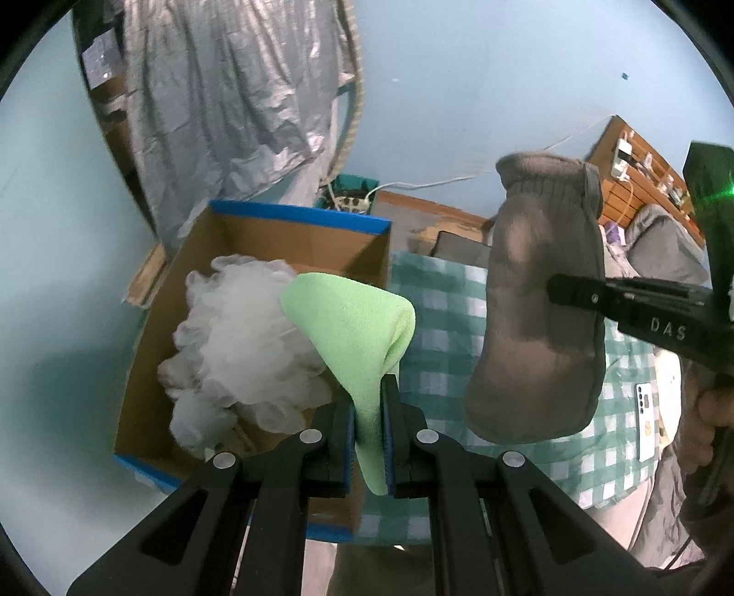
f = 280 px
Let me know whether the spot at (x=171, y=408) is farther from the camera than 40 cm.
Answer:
No.
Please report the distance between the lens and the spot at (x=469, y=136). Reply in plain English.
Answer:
99.8 cm.
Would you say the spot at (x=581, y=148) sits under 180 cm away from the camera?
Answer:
Yes.
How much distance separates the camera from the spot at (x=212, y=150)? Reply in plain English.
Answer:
I'd estimate 34.5 cm.
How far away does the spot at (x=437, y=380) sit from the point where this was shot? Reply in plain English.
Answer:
Approximately 32.8 cm.
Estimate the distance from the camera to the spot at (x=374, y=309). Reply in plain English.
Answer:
11.7 cm or so.
